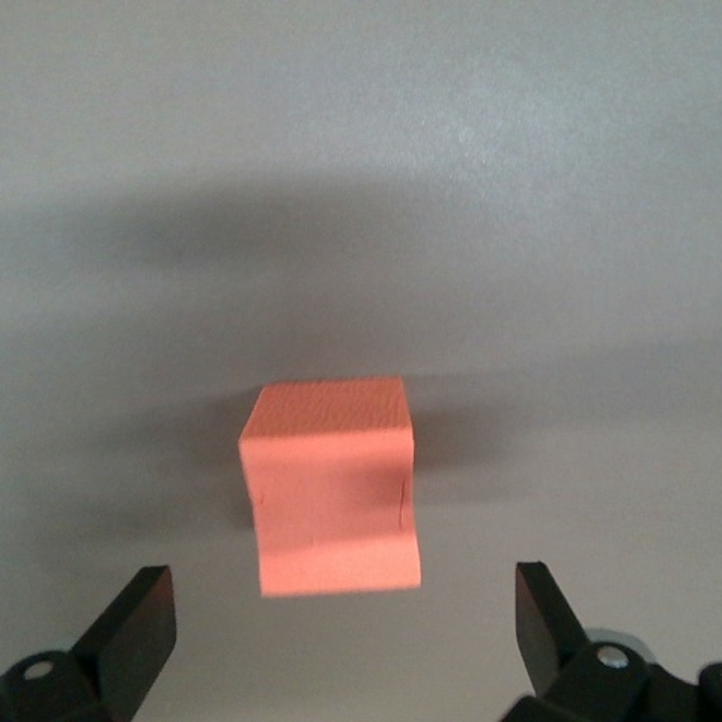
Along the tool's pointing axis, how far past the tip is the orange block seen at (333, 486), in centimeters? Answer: About 4.5cm, forward only.
